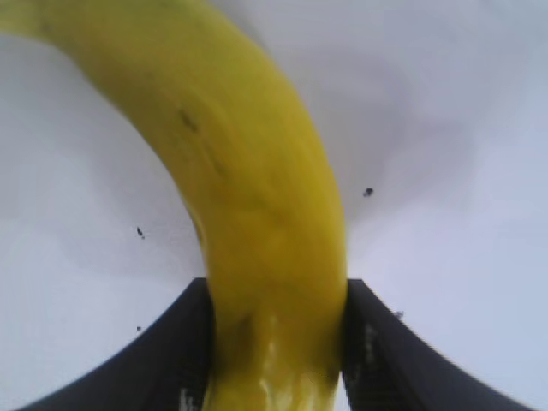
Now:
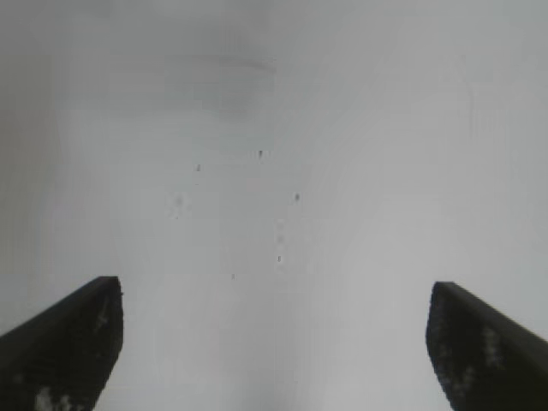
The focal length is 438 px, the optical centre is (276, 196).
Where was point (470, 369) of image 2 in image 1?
on the gripper
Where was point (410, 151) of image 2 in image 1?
out of view
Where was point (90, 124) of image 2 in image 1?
out of view
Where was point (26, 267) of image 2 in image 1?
out of view
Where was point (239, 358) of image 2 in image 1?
out of view
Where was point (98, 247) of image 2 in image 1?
out of view
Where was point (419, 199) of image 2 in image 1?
out of view
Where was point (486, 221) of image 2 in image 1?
out of view
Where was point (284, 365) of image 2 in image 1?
out of view
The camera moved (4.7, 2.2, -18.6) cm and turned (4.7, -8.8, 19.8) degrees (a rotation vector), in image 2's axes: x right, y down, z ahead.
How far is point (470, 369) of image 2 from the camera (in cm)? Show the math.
Match in image 1: it moves with the camera, so can't triangulate
Depth by eye ≈ 10.0 cm
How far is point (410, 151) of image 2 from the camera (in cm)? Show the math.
Match in image 1: out of view, so can't triangulate
Depth by eye ≈ 30.6 cm
